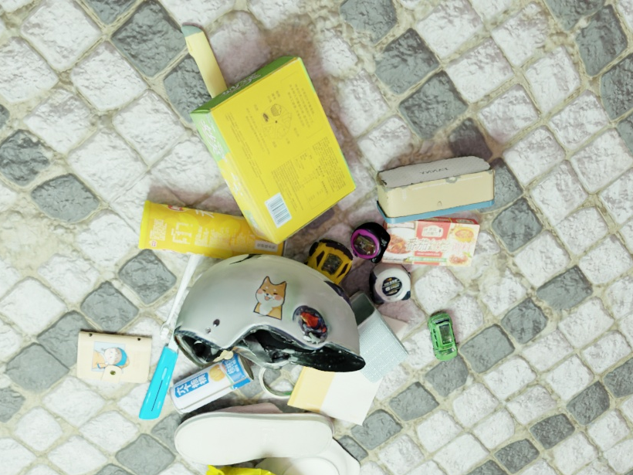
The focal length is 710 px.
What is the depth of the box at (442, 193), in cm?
106.4
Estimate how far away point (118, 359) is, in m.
1.136
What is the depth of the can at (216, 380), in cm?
117.5
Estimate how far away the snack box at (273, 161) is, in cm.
98.6
